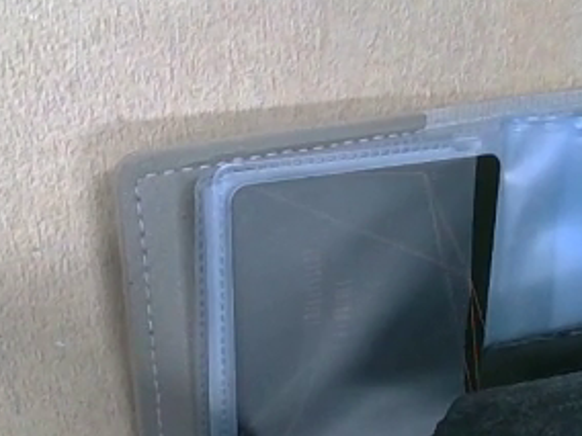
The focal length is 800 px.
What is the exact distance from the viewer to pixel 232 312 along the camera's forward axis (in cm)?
13.9

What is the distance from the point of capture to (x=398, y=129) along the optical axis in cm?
15.1

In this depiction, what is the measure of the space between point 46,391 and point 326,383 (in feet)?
0.170

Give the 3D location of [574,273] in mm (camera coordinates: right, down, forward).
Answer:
(58, 12, 165)

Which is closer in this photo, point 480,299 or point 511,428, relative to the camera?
point 511,428

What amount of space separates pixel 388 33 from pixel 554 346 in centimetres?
7.1

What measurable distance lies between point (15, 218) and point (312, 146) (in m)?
0.052

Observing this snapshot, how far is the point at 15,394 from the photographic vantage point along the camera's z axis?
0.430ft

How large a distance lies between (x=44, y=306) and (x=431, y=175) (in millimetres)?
73

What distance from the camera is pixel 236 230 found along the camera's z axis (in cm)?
13.7

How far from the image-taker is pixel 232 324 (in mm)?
140

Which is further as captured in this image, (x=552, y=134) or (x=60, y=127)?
(x=552, y=134)

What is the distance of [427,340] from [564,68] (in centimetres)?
6.3

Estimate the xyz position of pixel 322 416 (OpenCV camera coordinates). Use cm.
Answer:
(0.6, 3.9, 15.1)

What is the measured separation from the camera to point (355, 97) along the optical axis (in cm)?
14.9

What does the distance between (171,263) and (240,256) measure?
1.2 centimetres

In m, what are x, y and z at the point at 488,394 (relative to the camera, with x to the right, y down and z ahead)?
(0.034, 0.030, 0.133)

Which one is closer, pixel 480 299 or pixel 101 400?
pixel 101 400

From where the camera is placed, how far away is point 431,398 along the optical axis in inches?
6.32

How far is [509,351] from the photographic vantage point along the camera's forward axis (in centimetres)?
16.4

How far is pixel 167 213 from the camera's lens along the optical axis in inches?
5.29
